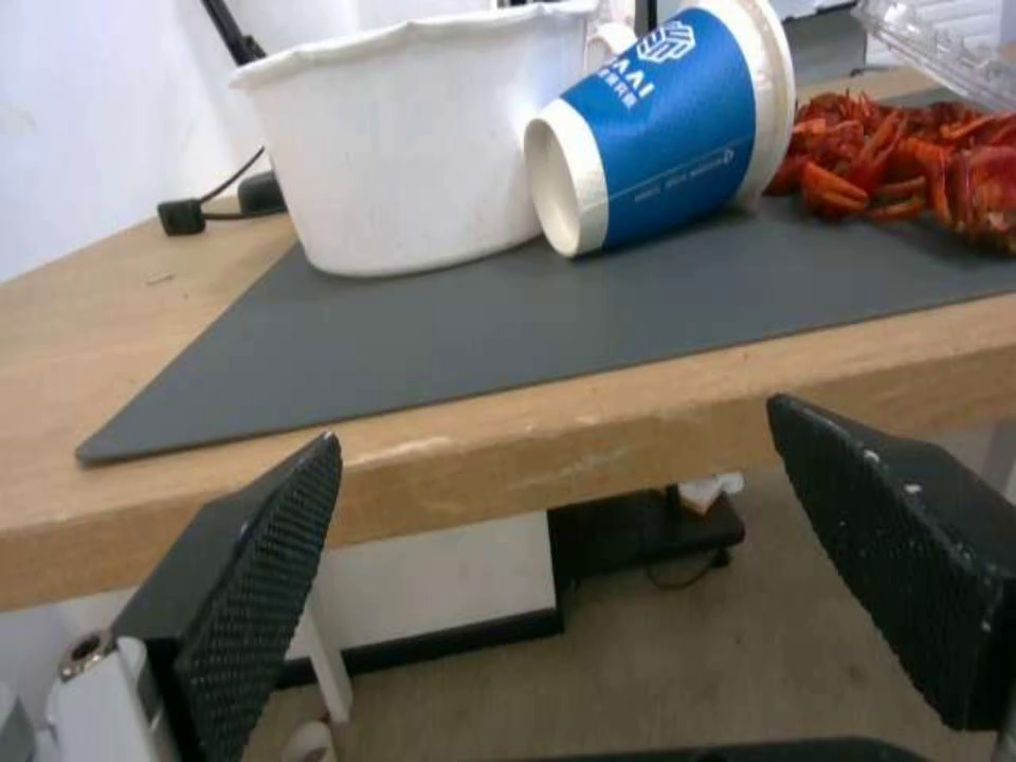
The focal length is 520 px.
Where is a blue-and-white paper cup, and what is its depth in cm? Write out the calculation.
Position in the image: (675, 130)
Edge pixels: (527, 165), (792, 78)
Apparent span = √((792 - 527)² + (165 - 78)²) = 279 px
Real span ≈ 13.4 cm
Depth = focal length · real span / apparent span = 520 · 13.4 / 279 = 25.0 cm
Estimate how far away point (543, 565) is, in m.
1.06
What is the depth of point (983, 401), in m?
0.14
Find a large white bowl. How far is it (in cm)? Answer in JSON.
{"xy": [393, 125], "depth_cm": 24.9}
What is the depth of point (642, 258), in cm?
25.1
